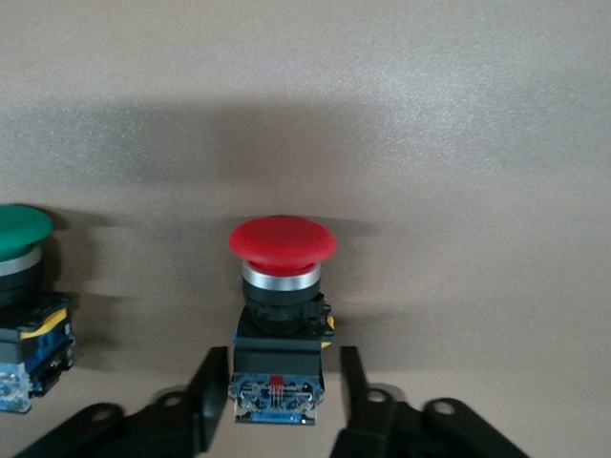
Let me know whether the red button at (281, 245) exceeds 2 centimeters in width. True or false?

True

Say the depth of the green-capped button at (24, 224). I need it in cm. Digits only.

14.0

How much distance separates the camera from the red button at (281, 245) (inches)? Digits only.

5.1

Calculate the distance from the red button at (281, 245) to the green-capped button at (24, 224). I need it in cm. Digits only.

10.0

